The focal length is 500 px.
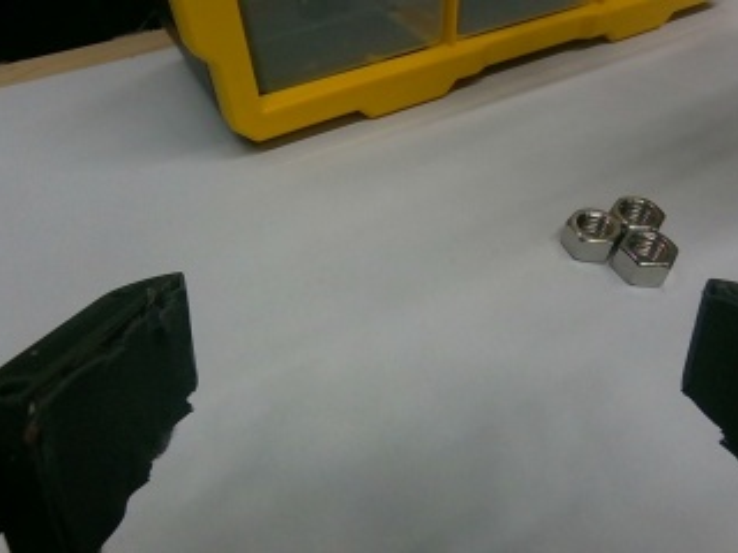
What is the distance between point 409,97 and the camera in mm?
288

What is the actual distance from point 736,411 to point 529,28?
0.292 meters

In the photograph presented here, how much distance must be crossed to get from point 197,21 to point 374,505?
7.96 inches

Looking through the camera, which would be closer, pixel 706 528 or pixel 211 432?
pixel 706 528

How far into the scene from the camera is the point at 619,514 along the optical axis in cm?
13.8

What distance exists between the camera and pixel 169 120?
0.296 m

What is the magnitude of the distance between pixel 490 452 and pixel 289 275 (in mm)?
105

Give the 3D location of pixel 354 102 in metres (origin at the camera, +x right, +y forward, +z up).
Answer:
(-0.008, 0.274, 0.095)

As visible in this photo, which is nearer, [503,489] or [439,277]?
[503,489]

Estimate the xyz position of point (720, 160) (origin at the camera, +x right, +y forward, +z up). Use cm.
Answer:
(18.0, 24.6, 6.0)

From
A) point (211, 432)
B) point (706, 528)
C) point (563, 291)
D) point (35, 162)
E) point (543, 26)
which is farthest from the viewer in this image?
point (543, 26)

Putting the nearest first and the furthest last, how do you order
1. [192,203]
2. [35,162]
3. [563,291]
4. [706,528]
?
[706,528] < [563,291] < [192,203] < [35,162]

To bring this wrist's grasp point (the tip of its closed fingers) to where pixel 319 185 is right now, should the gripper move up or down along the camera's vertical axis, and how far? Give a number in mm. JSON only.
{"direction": "up", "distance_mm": 52}

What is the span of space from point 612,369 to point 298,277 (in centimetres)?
12.3

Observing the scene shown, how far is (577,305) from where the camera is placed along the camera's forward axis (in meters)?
0.189

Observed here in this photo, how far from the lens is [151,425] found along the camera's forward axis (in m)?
0.076

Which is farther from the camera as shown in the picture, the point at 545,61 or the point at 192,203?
the point at 545,61

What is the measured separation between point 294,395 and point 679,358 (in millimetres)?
135

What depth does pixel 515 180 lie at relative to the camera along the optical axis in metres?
0.242

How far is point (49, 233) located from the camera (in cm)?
23.4

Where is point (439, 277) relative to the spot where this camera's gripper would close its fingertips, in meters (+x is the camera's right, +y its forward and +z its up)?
(0.014, 0.090, 0.007)

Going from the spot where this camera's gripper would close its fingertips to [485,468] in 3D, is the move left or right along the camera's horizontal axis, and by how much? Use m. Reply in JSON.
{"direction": "right", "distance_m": 0.021}

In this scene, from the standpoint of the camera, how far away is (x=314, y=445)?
0.521ft

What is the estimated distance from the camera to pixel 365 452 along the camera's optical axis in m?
0.156

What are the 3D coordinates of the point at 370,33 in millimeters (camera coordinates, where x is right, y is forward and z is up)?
(1, 270, 131)

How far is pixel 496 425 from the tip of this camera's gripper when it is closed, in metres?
0.067

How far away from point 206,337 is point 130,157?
5.38 inches
